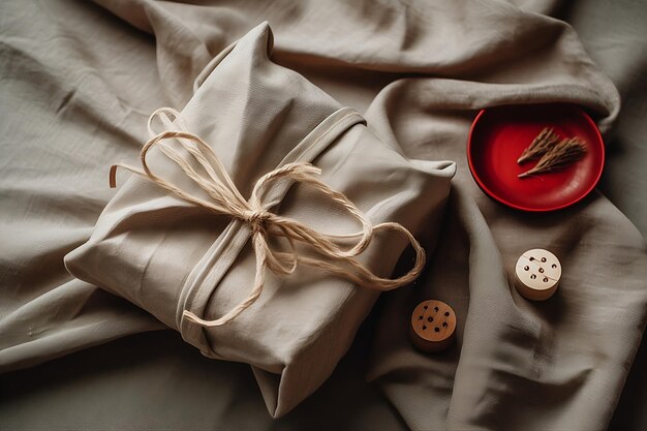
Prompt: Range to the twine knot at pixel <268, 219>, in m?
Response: 0.619 m

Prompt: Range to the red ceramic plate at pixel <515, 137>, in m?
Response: 0.747 m

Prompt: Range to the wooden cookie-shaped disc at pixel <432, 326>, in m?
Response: 0.677 m

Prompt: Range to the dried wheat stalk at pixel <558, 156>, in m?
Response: 0.726 m

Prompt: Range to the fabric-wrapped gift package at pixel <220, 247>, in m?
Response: 0.625 m

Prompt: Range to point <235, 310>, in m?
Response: 0.605 m

